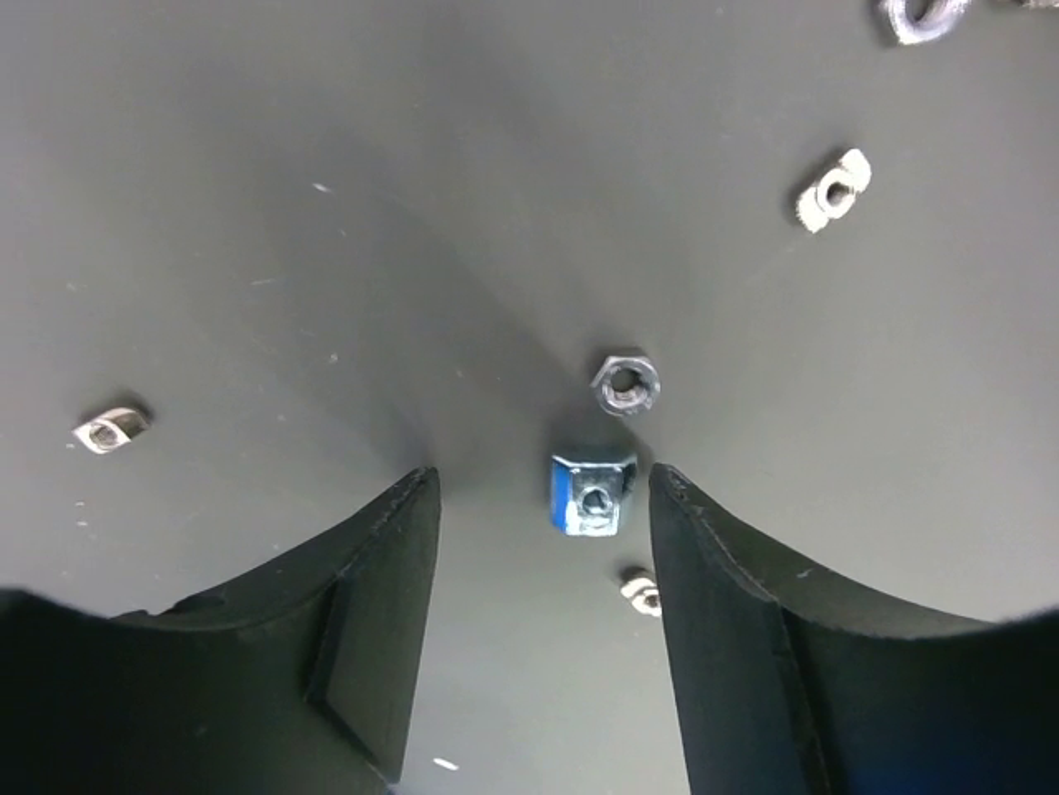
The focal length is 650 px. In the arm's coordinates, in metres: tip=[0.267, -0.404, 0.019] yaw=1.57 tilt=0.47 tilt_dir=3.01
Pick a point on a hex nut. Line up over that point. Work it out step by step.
Hex nut: at (626, 385)
Spot straight below the gripper: (541, 476)
Error right in the picture ≈ 0.019 m
Error up in the picture ≈ 0.023 m
Picture right, in the arm's axes = (cos(yaw), sin(yaw)) = (cos(1.57), sin(1.57)) = (0.001, 1.000)
Picture up, in the arm's axes = (-sin(yaw), cos(yaw)) = (-1.000, 0.001)
Move = error right × picture right + error up × picture up = 0.019 × (0.001, 1.000) + 0.023 × (-1.000, 0.001) = (-0.023, 0.019) m
Target = tip + move = (0.267, -0.404) + (-0.023, 0.019) = (0.244, -0.385) m
Distance to move = √((-0.023)² + 0.019²) = 0.030 m
Lined up already (within 0.02 m)? 0.030 ≥ 0.02, so no
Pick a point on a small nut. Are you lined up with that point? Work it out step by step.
Small nut: at (639, 592)
Spot straight below the gripper: (541, 476)
Error right in the picture ≈ 0.025 m
Error up in the picture ≈ -0.035 m
Picture right, in the arm's axes = (cos(yaw), sin(yaw)) = (cos(1.57), sin(1.57)) = (0.001, 1.000)
Picture up, in the arm's axes = (-sin(yaw), cos(yaw)) = (-1.000, 0.001)
Move = error right × picture right + error up × picture up = 0.025 × (0.001, 1.000) + (-0.035) × (-1.000, 0.001) = (0.035, 0.025) m
Target = tip + move = (0.267, -0.404) + (0.035, 0.025) = (0.302, -0.379) m
Distance to move = √(0.035² + 0.025²) = 0.043 m
Lined up (within 0.02 m)? 0.043 ≥ 0.02, so no
